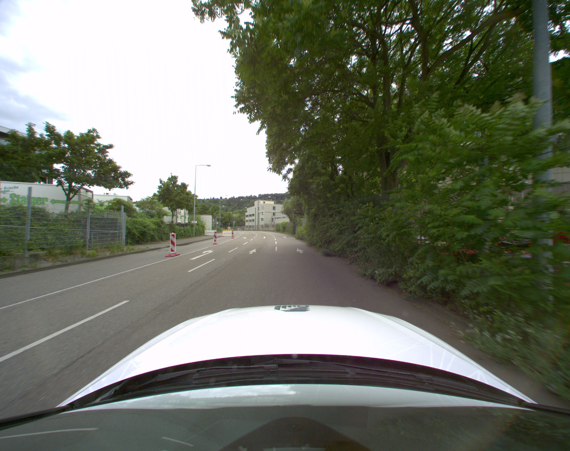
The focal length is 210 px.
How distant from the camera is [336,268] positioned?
780cm

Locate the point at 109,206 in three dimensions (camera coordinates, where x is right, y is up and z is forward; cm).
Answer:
(-1461, 140, 1733)

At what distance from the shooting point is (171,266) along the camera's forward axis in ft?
29.0

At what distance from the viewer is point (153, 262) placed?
1002cm

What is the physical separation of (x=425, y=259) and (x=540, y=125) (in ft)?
7.85

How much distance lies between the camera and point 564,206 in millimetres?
2264

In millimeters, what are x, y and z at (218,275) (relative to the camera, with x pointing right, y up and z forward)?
(-2334, -1666, 7076)

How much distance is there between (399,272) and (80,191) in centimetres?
1899

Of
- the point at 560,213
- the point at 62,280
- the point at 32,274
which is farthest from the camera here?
the point at 32,274

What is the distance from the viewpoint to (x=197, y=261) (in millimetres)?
10188

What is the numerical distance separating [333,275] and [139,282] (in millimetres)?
5800

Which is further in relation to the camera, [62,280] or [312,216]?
[312,216]

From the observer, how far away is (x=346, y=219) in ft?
26.8

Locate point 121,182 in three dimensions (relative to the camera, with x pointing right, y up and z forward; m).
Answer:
(-11.90, 2.90, 15.19)

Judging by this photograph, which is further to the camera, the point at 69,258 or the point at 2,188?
the point at 2,188

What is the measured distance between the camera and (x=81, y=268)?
29.4 ft

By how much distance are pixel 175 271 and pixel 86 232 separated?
22.8ft

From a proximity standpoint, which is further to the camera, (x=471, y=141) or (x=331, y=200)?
(x=331, y=200)

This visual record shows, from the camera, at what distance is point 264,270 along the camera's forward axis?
7.72 m

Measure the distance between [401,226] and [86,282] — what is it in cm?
886

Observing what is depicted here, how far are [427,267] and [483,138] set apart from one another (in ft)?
7.18

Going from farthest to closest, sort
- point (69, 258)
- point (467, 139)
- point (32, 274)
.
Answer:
1. point (69, 258)
2. point (32, 274)
3. point (467, 139)

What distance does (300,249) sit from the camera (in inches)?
594
